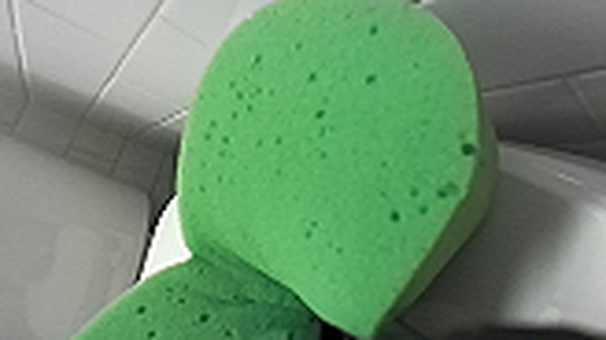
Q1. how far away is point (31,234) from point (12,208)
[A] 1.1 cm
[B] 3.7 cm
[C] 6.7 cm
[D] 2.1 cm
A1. [B]

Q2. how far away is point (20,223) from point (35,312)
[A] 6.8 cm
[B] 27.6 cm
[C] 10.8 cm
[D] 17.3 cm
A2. [C]

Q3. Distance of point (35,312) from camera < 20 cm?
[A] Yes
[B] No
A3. [B]

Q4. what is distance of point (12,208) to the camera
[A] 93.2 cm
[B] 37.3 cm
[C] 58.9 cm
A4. [B]

